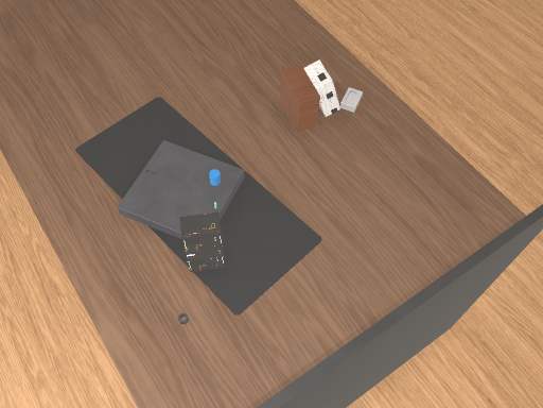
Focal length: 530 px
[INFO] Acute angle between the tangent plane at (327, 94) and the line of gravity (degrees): 0 degrees
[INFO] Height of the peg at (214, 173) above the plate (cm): 3 centimetres
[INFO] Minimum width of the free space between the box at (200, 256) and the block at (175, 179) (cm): 1 centimetre
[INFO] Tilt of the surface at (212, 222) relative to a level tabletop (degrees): 0 degrees
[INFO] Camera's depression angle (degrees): 58 degrees
